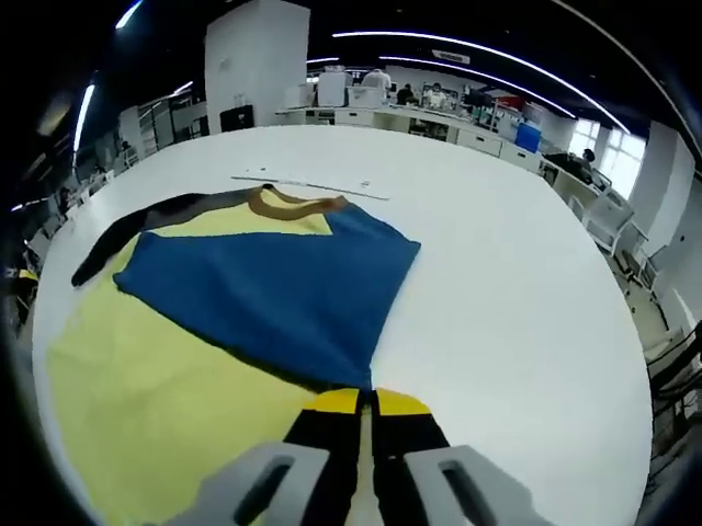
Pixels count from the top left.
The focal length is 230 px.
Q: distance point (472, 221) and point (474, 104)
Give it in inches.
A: 230.4 in
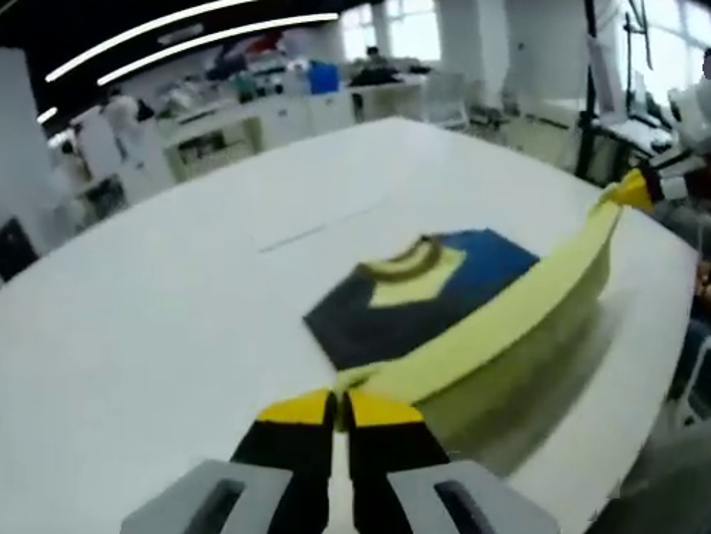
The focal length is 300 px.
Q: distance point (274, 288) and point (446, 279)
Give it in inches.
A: 9.3 in
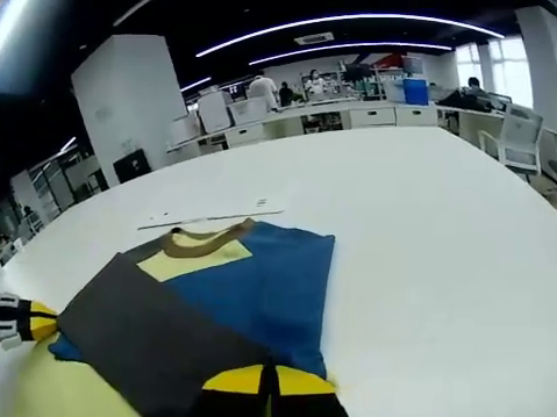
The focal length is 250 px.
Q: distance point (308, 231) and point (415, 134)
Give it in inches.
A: 23.4 in
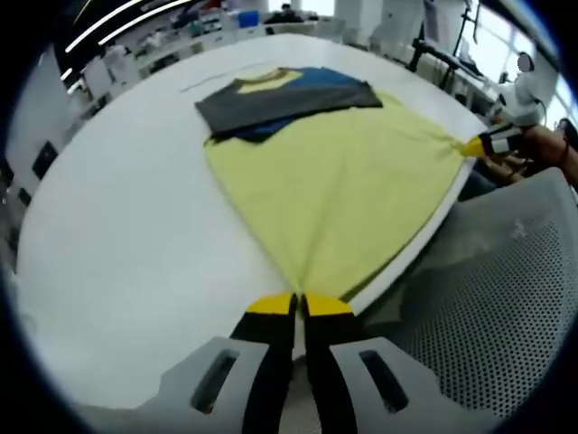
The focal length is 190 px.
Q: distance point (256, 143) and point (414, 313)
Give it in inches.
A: 9.7 in
